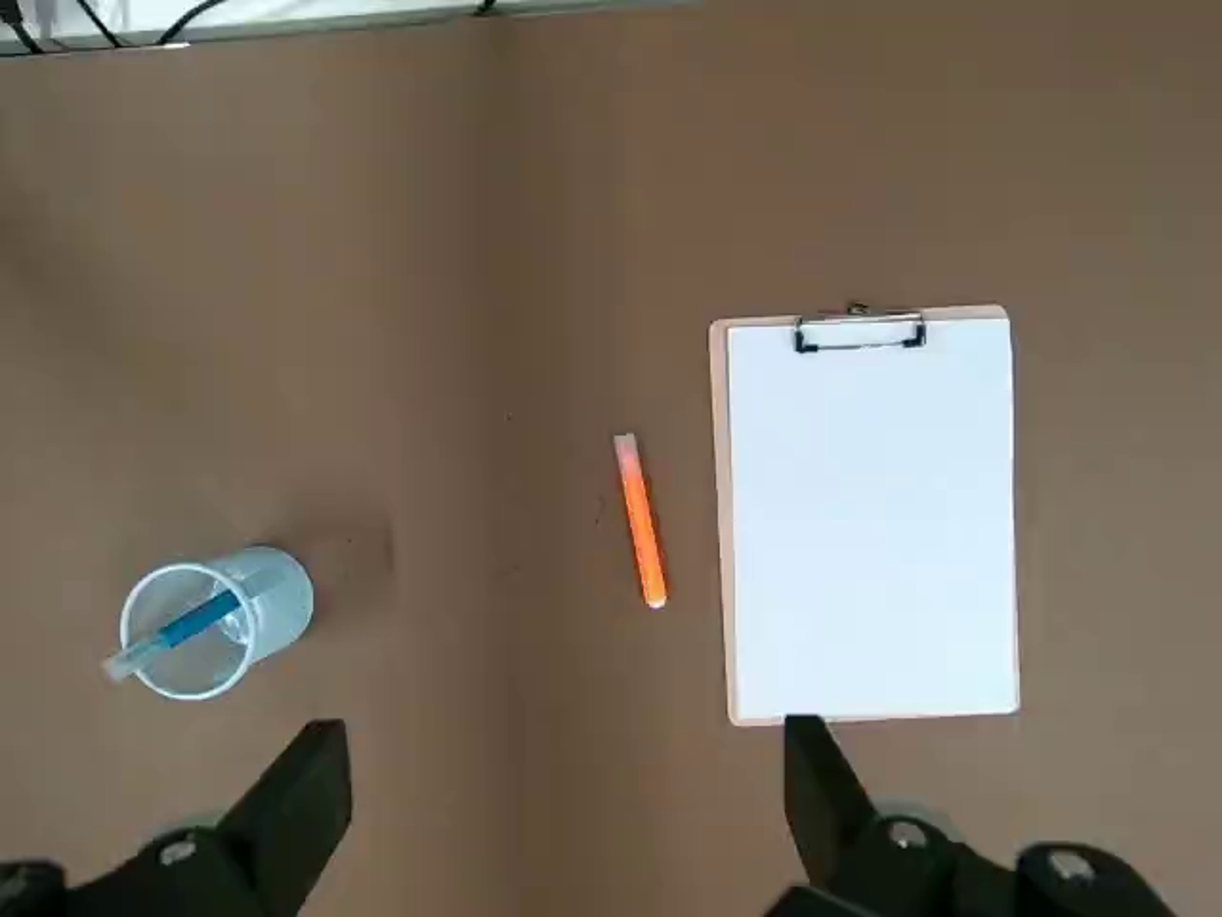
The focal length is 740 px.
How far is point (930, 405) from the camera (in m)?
0.556
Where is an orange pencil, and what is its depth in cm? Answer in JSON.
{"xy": [640, 545], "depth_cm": 55.7}
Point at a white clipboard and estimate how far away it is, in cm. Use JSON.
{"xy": [869, 518], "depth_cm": 56.0}
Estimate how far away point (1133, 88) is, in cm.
54.8
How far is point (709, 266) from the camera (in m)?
0.559
